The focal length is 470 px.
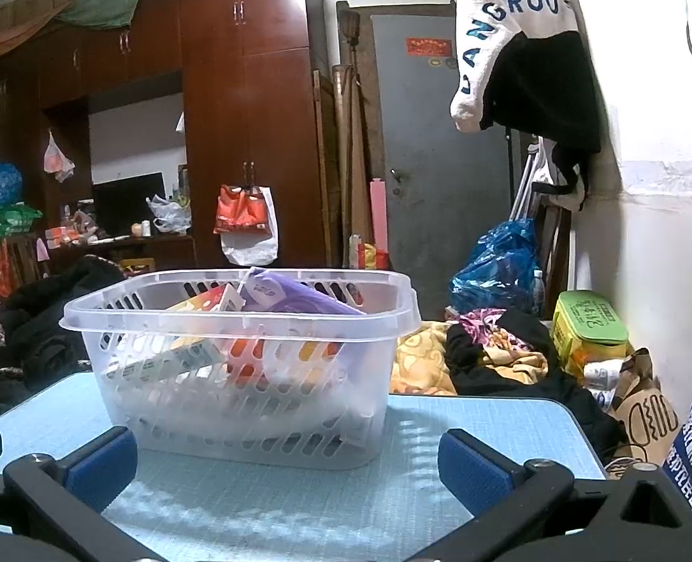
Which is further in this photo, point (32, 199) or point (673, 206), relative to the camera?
point (32, 199)

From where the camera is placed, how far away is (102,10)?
237.0cm

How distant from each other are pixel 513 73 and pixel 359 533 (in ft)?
4.121

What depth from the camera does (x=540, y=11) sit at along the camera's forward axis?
1.218 metres

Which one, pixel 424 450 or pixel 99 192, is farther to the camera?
pixel 99 192

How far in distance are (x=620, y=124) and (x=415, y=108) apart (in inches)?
65.17

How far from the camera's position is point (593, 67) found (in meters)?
1.201

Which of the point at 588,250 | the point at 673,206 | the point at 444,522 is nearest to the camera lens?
the point at 444,522

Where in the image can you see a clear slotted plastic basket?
(243, 384)

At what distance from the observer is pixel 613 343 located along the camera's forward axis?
105.2cm

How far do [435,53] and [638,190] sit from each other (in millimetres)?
1858

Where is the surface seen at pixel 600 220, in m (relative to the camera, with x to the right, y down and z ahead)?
(0.772, -0.195, 1.294)

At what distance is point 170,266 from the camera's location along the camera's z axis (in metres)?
2.713

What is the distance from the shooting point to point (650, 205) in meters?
0.968

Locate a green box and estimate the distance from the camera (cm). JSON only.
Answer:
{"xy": [588, 326], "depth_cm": 111.4}

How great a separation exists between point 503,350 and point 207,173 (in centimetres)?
198.5

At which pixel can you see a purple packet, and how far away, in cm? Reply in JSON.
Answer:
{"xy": [287, 294], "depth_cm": 39.3}

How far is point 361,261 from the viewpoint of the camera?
8.914 feet

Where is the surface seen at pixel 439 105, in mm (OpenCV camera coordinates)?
(549, -1009, 2590)

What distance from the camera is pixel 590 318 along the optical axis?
1149 mm

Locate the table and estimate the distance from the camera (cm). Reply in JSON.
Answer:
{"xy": [295, 506], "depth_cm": 30.5}
